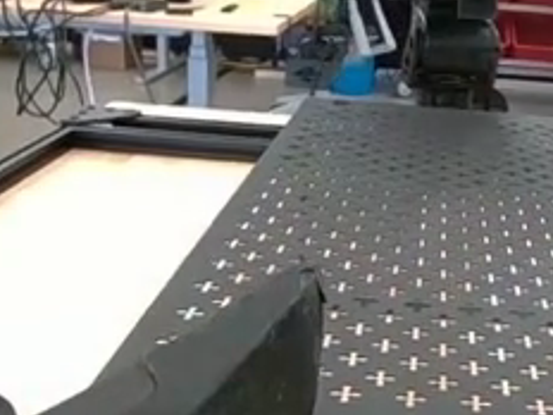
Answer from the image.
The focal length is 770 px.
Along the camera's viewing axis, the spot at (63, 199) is 26.9 in out.
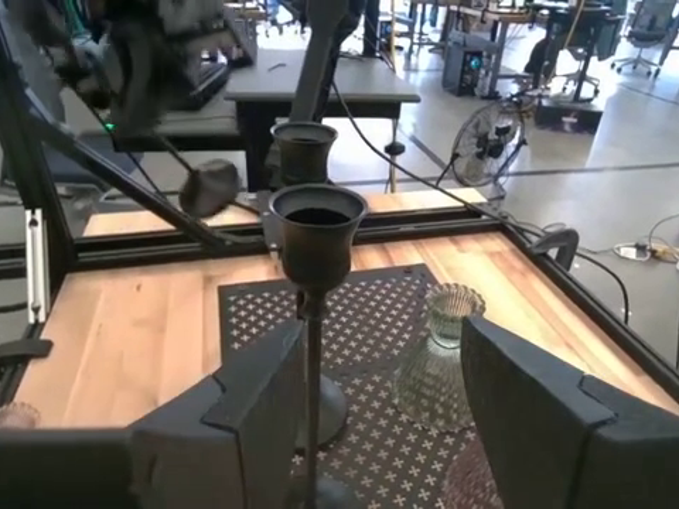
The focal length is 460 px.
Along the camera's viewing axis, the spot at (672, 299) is 82.0 in out.
